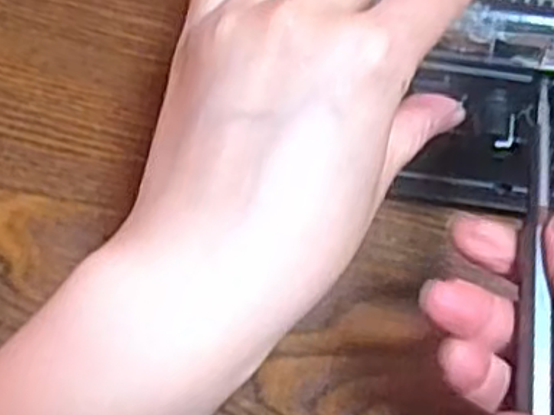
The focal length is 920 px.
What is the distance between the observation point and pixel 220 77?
0.750 feet

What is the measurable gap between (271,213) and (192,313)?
0.100 ft

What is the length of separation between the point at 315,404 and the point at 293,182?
4.04 inches

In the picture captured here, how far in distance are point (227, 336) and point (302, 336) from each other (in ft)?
0.306

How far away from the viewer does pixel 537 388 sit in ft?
0.763

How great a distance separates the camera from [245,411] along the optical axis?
29.6 cm

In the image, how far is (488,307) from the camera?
0.787ft

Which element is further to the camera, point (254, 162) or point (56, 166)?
point (56, 166)

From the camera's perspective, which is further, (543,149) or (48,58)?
(48,58)

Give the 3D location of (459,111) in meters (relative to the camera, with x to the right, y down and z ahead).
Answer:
(0.057, -0.030, 0.283)

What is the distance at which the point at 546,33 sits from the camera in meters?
0.264

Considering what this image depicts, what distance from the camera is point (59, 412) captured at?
0.682 ft

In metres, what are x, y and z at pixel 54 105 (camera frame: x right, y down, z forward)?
(-0.086, -0.039, 0.363)

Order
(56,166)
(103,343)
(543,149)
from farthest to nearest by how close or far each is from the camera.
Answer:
(56,166)
(543,149)
(103,343)

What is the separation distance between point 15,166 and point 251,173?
0.507 feet

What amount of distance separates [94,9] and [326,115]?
0.655 ft

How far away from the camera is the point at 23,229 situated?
1.092 feet

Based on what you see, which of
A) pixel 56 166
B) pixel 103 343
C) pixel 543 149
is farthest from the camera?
pixel 56 166

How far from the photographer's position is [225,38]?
0.752ft

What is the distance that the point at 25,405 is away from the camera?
0.210 m

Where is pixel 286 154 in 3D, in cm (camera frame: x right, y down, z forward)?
(0.2, -1.3, 22.3)

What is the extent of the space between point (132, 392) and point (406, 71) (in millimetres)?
102

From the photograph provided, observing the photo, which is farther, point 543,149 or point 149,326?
point 543,149
